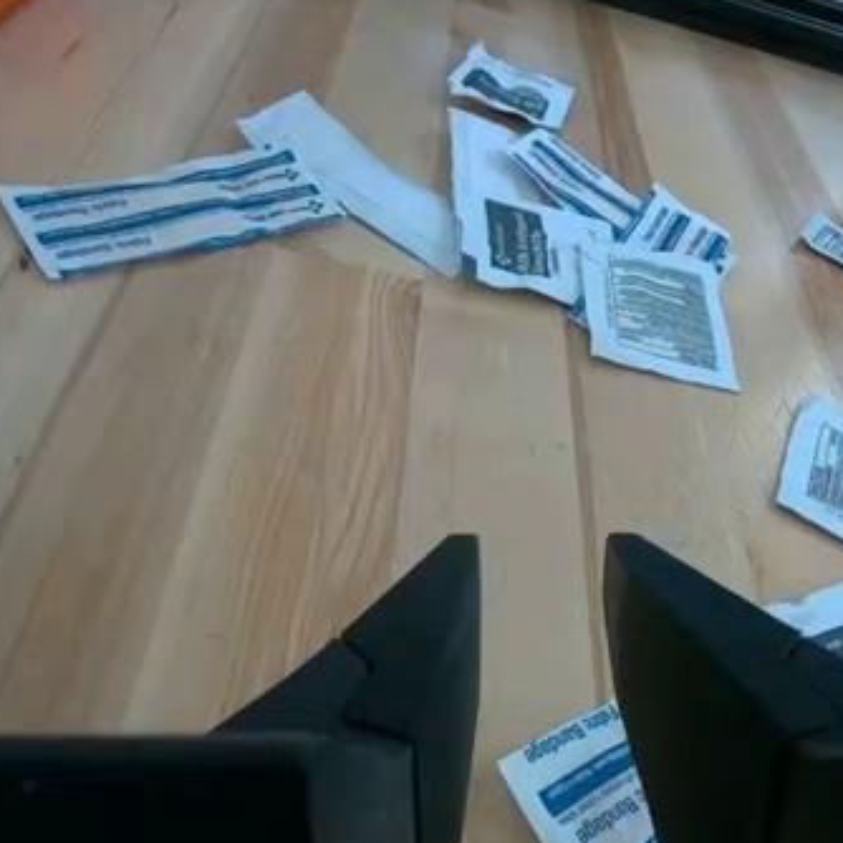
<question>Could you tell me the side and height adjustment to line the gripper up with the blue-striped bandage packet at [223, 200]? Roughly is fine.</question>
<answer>Left by 8 cm, then up by 4 cm.</answer>
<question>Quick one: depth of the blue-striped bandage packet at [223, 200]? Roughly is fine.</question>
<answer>24 cm.</answer>
